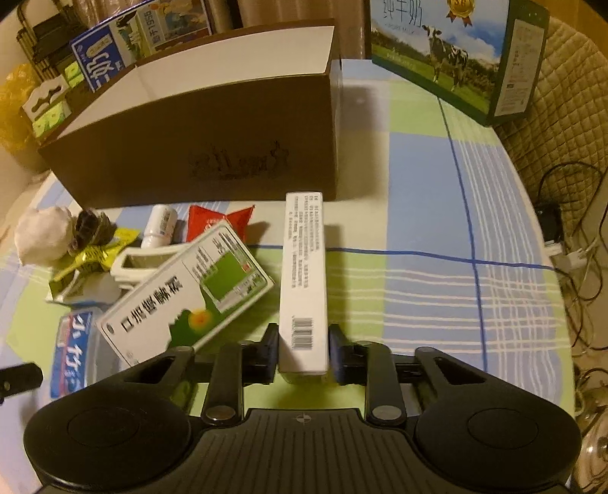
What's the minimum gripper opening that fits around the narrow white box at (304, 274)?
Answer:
About 0.9in
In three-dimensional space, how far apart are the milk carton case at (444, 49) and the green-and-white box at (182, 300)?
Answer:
About 17.0in
